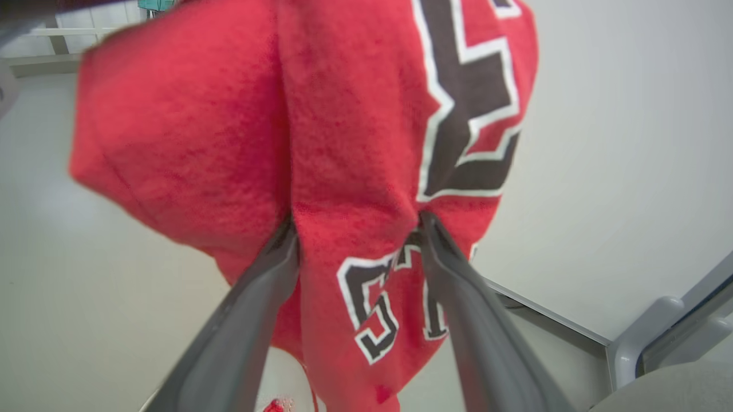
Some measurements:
does the spot at (565, 50) sit closer to the lens than the spot at (550, 357) does
Reply YES or NO.
Answer:
YES
Estimate the real-world distance between the spot at (671, 182) and the spot at (63, 331). Answer in m.
Answer:
1.135 m
Find the depth of the spot at (63, 331). Answer in m.
Answer:
0.517 m
Less than 0.31 m from the camera: is that where the spot at (97, 340) is? Reply YES or NO.
Answer:
NO
Estimate the true distance between the spot at (97, 340) and the spot at (565, 50). Answer in m.
Answer:
0.990 m
Camera-to-spot at (632, 233) range? Answer in m.
Answer:
0.492 m
The spot at (671, 182) vs the spot at (570, 353), which is nearer the lens?
Answer:
the spot at (671, 182)
